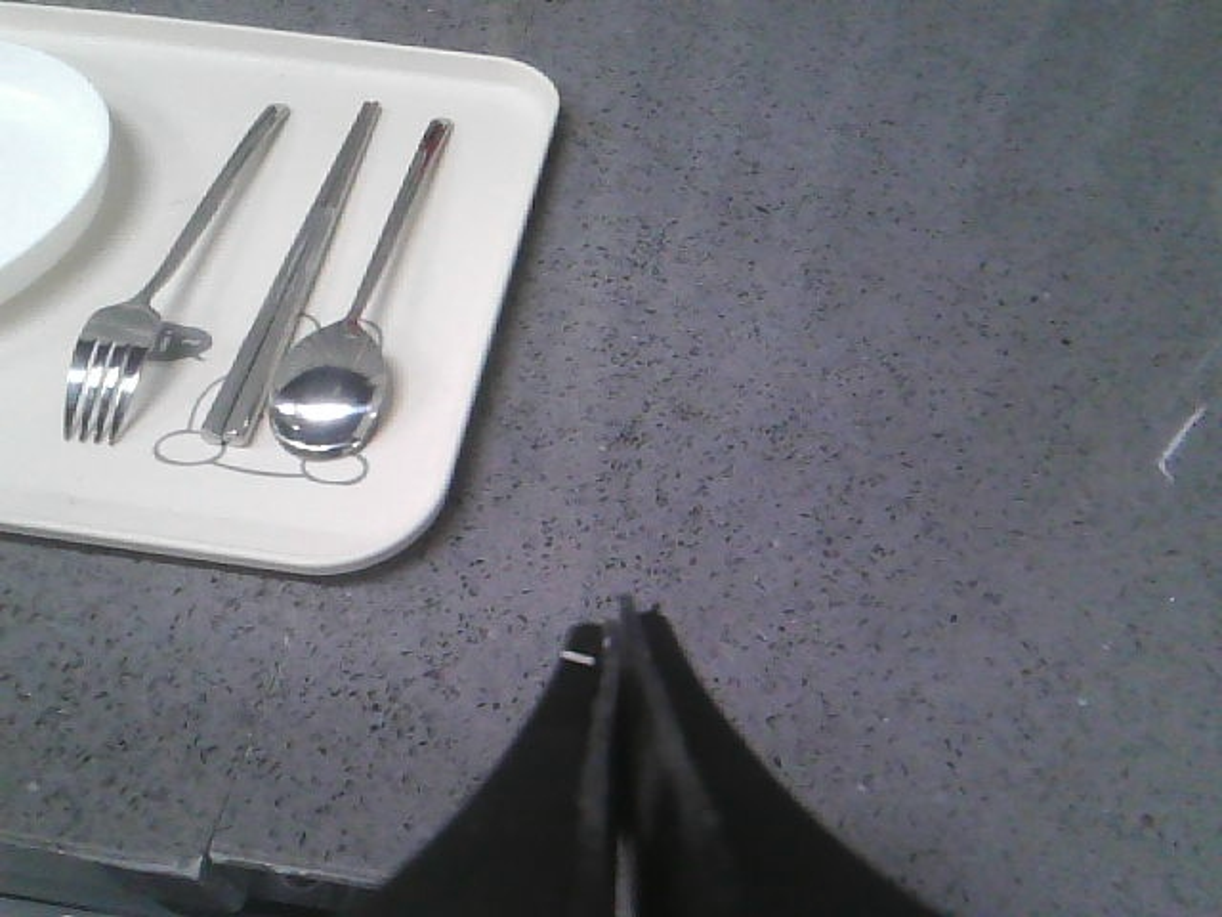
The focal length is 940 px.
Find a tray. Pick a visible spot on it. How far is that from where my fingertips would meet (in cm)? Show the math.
Where the fingertips would meet: at (629, 694), depth: about 11.7 cm
Tray: at (184, 86), depth: about 42.3 cm
Forward = object depth - fingertip depth = 42.3 - 11.7 = 30.6 cm
Right of the fingertips: about -19.1 cm
Down from the fingertips: about -18.8 cm
Distance = sqrt(forward^2 + right^2 + down^2) = sqrt(30.6^2 + (-19.1)^2 + (-18.8)^2) = 40.7 cm
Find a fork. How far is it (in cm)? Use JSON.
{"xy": [121, 333], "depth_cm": 32.3}
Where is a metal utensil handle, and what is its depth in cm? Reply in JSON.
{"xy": [273, 115], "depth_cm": 41.1}
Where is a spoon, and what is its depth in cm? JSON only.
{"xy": [333, 381], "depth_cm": 31.4}
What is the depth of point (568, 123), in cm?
42.1
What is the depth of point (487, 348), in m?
0.329
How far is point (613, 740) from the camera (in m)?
0.088
